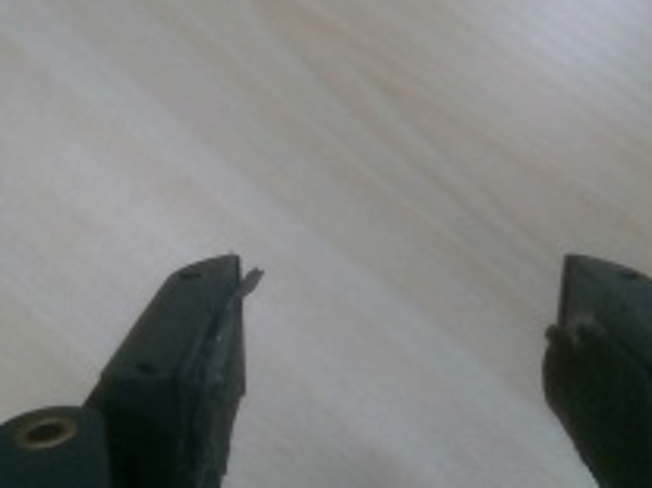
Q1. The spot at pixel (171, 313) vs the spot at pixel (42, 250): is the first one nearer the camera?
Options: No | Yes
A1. Yes

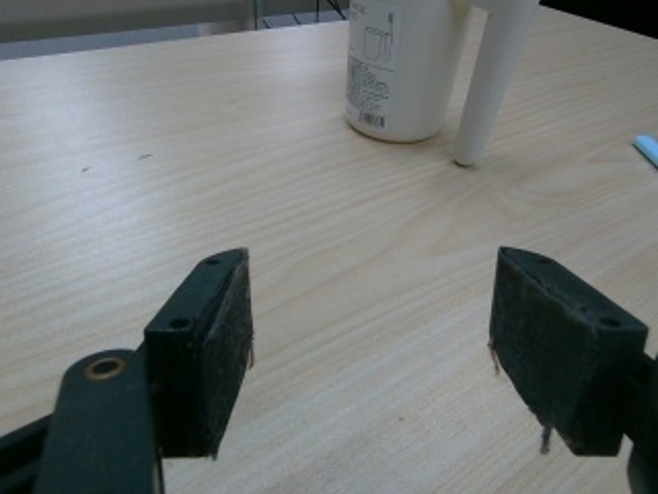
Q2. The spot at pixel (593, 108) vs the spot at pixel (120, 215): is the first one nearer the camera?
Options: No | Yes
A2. No

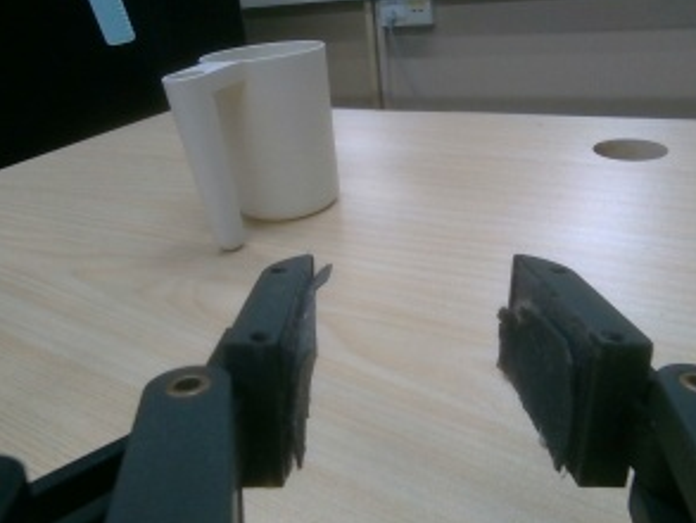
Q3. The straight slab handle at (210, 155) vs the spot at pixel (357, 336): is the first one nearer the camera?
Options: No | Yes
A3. No

